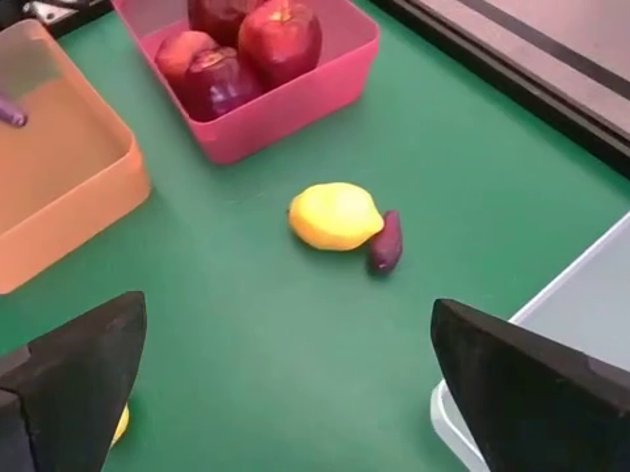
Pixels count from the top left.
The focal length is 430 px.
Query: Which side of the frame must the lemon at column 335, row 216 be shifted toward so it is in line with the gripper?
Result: left
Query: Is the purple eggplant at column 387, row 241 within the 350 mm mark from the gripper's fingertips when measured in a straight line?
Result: Yes
